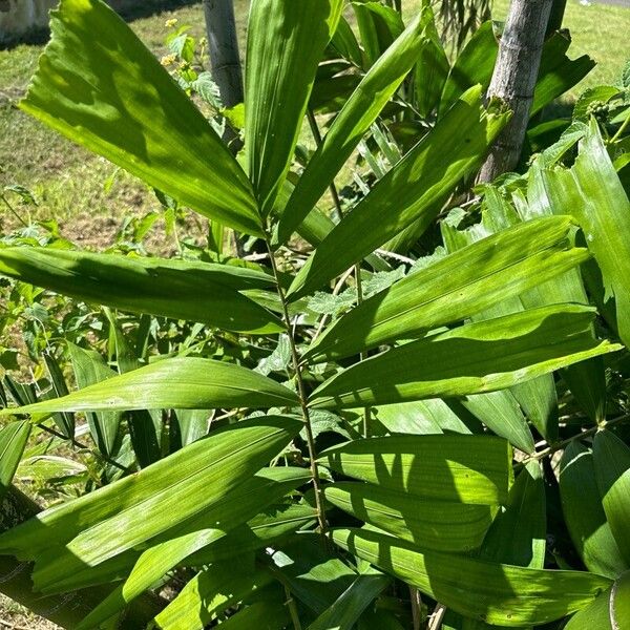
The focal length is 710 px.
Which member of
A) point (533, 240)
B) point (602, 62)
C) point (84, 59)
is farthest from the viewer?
point (602, 62)

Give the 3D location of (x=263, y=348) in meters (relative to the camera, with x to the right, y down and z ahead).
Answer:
(-0.10, 0.06, 1.33)

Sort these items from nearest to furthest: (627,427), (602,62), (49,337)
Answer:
(627,427) < (49,337) < (602,62)

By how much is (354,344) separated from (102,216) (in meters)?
2.58

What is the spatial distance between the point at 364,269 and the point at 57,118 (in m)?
0.93

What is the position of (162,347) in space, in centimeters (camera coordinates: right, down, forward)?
(-32, 7, 149)

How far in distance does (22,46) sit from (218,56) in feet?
14.8

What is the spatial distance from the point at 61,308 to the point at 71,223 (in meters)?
1.64

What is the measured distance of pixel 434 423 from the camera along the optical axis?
922mm

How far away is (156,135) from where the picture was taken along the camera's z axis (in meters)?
0.61

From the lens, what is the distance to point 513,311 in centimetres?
89

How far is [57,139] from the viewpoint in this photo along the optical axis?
3.79 m

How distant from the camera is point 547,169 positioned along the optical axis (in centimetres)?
91

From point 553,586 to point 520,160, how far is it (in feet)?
2.67

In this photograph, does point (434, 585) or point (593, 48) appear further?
point (593, 48)

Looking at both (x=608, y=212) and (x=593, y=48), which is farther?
(x=593, y=48)

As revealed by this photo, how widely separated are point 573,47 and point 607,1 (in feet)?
8.20

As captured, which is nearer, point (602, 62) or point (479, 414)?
point (479, 414)

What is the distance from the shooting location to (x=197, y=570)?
1.09 meters

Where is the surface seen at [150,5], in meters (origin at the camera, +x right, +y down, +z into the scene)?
(-1.38, -2.59, 5.94)

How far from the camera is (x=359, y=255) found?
0.72 metres

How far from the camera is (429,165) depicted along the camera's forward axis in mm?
701

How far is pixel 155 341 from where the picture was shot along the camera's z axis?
1484 mm
